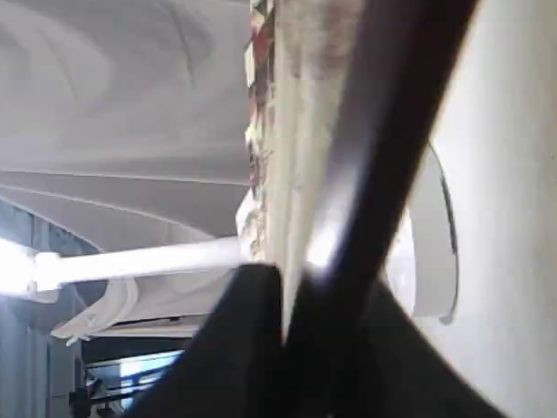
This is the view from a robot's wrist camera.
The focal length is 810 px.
1. What's the distance to the spot at 116,26 from the camera position (cm)? Roughly is fine.
180
2. Between the spot at 233,381 and the spot at 116,26, what's the distance (cm)? Roughly is fine.
180
3. Determine whether the spot at 380,386 or the spot at 552,370 is closer to the camera.
spot at 380,386
4. What distance is the spot at 233,381 from the camera at (cm)? Roughly is fine.
8
5. Of the two, the spot at 201,62 and the spot at 476,307, which is closest to the camera?
spot at 476,307
6. Could you estimate how far the spot at 72,140 is from the camera (cm)? Roughly is fine.
203
7. Based on this photo, what's the distance between the spot at 380,386 and the spot at 552,370 (cm)? Roughly is fine.
34
